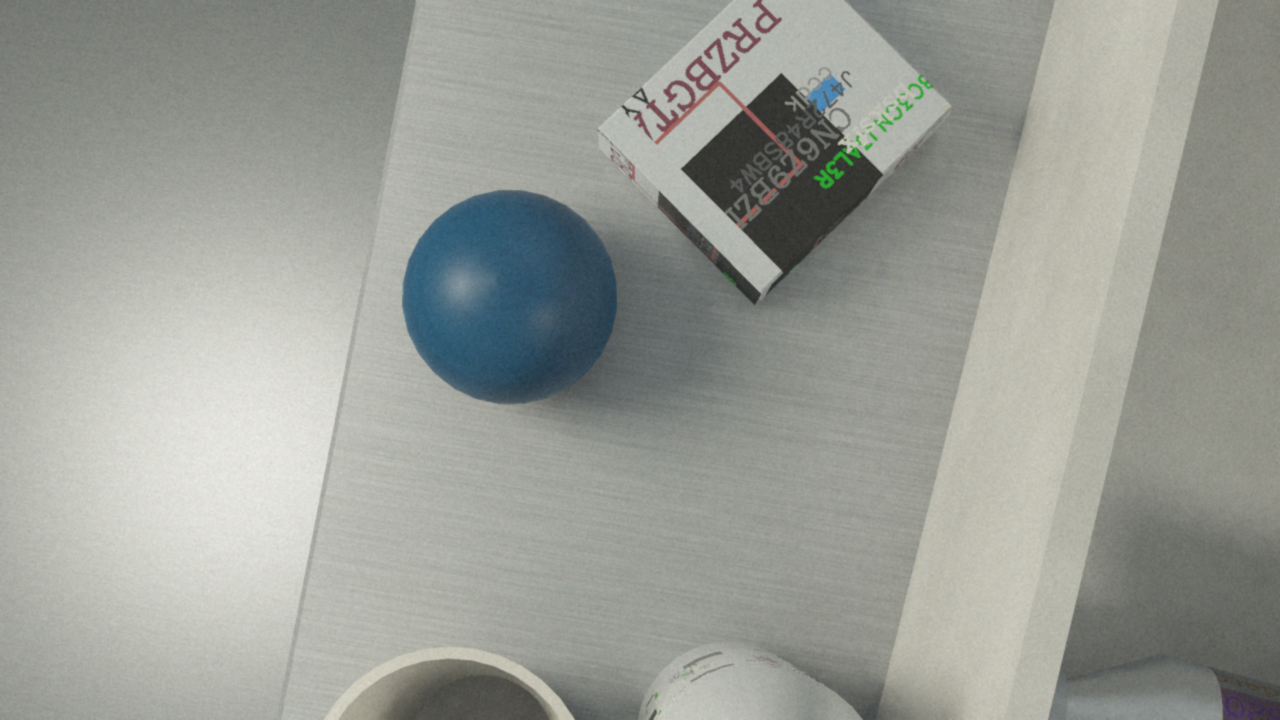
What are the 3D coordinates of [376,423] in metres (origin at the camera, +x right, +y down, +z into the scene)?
(-0.086, 0.021, 0.557)

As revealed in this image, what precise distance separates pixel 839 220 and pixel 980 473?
0.348ft

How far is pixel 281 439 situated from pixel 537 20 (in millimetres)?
737

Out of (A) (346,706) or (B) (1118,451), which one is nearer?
(A) (346,706)

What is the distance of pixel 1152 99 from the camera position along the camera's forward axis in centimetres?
39.9

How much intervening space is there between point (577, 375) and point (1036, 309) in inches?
5.51

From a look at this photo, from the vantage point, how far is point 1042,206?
49.9 centimetres

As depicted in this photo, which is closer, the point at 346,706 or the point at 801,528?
the point at 346,706

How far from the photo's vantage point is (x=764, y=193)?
539mm

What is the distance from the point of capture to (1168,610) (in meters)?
0.55

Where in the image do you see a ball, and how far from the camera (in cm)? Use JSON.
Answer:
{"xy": [509, 297], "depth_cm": 49.6}

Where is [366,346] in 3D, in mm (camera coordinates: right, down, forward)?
(-90, -4, 560)

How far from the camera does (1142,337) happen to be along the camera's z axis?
56.0cm

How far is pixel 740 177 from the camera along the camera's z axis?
0.54 m

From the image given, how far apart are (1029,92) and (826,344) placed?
0.11 metres

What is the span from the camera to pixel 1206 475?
55.5 cm

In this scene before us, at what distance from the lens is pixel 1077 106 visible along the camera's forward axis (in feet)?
1.60
